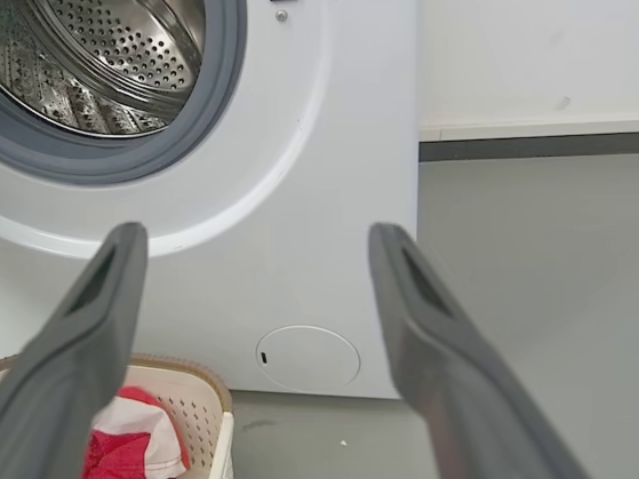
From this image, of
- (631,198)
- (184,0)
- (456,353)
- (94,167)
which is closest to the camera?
(456,353)

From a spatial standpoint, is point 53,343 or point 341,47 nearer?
point 53,343

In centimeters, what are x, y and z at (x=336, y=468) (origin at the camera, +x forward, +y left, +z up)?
(62.9, -1.5, -24.6)

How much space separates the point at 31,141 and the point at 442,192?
725mm

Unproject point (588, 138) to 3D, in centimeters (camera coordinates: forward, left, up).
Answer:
(108.5, -48.5, 18.7)

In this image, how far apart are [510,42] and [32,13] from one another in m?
0.783

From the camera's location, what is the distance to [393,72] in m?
0.425

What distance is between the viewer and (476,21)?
97.1 cm

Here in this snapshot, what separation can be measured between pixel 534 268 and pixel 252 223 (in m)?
0.517

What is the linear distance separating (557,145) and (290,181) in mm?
775

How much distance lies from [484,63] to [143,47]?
587mm

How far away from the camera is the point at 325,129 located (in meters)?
0.457

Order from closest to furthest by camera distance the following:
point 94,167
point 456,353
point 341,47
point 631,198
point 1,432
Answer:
point 1,432 < point 456,353 < point 341,47 < point 94,167 < point 631,198

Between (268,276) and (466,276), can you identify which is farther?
(466,276)

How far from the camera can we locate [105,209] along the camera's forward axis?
547 millimetres

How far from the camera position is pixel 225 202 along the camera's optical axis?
528mm

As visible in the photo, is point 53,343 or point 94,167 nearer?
point 53,343

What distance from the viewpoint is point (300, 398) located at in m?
0.702

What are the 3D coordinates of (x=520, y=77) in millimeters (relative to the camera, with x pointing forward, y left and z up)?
(1025, -349, 288)

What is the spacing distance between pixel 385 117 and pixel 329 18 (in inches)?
3.45

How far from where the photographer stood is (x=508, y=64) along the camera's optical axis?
3.324ft

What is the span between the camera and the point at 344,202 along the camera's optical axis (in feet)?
1.640

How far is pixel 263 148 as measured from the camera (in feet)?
1.613
